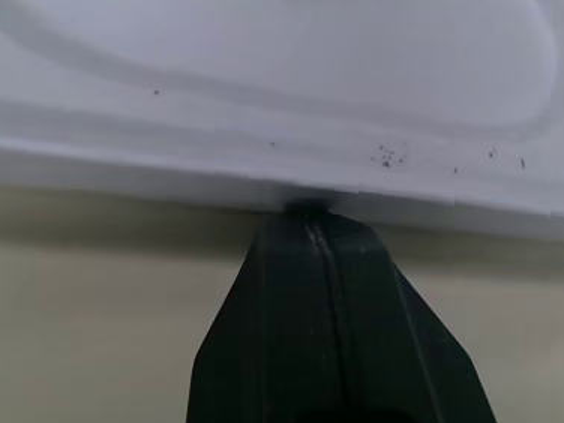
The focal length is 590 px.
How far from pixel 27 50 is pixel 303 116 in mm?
44

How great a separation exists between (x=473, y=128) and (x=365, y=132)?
27 millimetres

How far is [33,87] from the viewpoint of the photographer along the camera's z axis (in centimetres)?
8.2

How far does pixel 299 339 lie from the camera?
6.3 centimetres

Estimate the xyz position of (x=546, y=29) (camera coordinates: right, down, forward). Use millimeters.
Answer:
(61, -42, 137)

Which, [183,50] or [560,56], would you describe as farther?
[560,56]

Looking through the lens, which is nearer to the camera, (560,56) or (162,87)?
(162,87)

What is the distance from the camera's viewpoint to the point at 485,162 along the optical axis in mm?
110

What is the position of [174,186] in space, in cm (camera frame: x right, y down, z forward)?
(-1.5, -0.4, 8.5)

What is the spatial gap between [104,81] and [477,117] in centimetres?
7.2

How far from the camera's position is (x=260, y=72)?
0.325 ft

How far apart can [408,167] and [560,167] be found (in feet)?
0.130

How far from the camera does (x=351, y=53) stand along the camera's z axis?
0.359ft

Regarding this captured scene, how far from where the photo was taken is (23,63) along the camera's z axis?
0.272 ft

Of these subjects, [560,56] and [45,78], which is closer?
[45,78]

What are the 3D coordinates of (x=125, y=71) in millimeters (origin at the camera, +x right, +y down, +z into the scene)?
(-24, -22, 89)

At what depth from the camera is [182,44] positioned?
0.095 meters

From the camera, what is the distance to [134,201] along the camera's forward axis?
0.085 meters

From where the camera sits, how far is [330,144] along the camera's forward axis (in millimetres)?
95

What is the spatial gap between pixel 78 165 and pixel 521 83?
0.094 metres
